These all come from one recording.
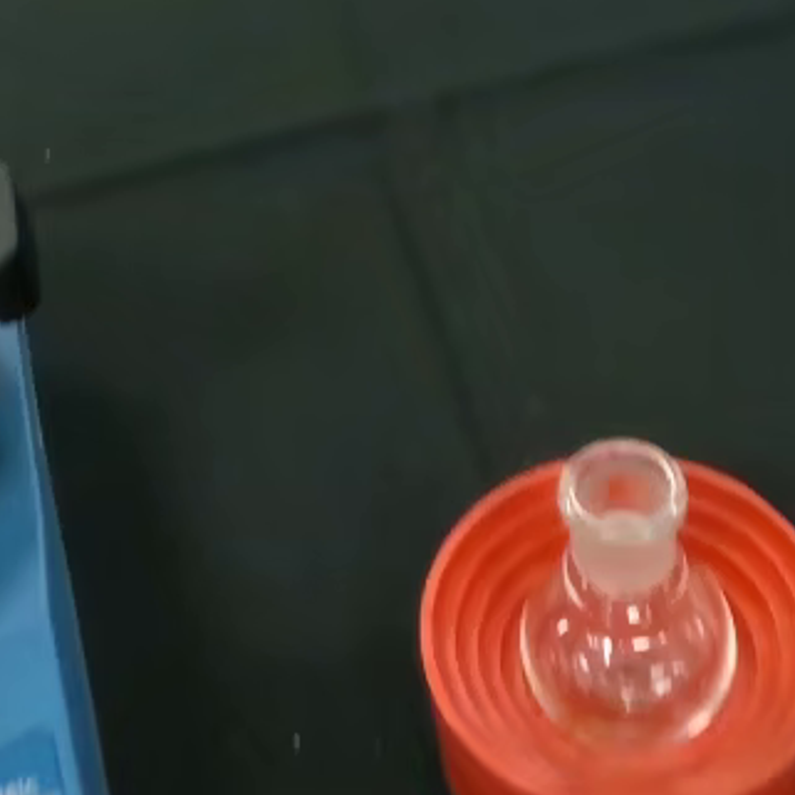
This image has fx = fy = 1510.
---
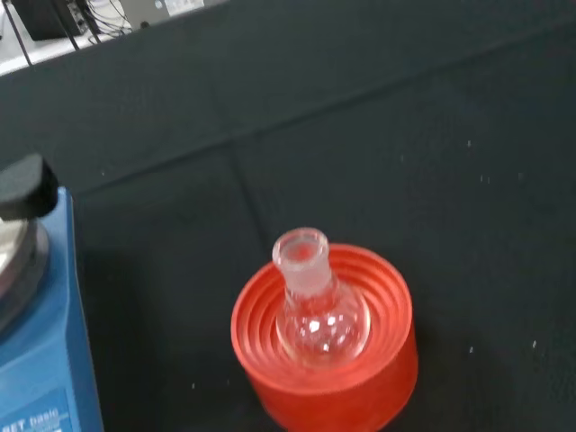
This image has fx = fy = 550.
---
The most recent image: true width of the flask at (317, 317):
1.6 in
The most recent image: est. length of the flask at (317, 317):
2.8 in
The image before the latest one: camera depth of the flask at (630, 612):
13.0 in
